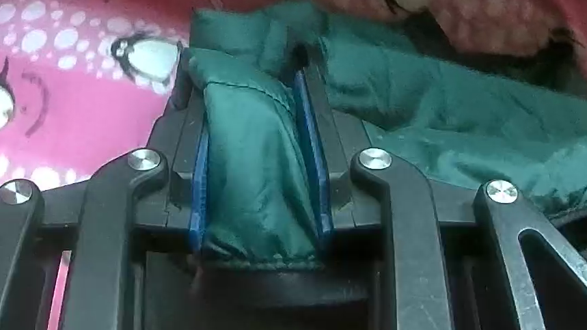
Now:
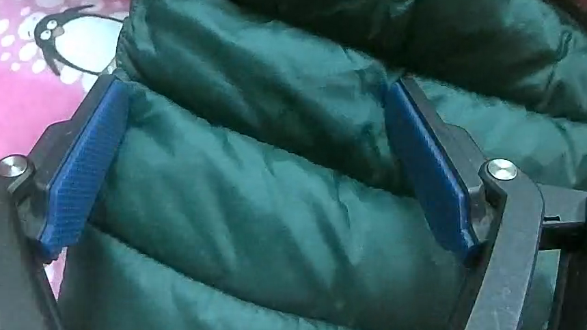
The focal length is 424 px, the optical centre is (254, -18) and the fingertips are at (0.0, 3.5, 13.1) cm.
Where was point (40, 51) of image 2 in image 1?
[117, 64]
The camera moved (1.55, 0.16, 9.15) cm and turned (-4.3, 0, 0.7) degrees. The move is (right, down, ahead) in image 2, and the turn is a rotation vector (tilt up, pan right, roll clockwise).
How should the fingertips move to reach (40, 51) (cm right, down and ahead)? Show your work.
In image 1: (117, 64)
Lens distortion: too large to triangulate
Depth by eye ≈ 20.3 cm
Right of the camera ≈ -11.4 cm
Down from the camera ≈ 3.7 cm
Offset = (right, down, depth) - fingertips = (-11.4, 3.7, 20.3) - (0.0, 3.5, 13.1) = (-11.4, 0.2, 7.2) cm
Between the fingers? no
